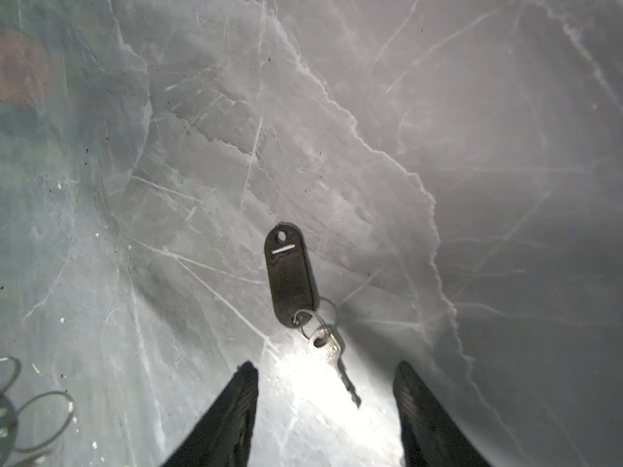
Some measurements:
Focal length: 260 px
(1) If you want to line up with the black key tag at 290,274, is it a left or a right move?
Solution: Pretty sure it's left.
(2) Seen from my wrist camera, is the black key tag at 290,274 above or below my line, and how far in cm?
Solution: Looks like 0.7 cm up.
(3) How much does the wrist need to advance for the fingertips to be even with the black key tag at 290,274 in cm?
Solution: Still 4.6 cm.
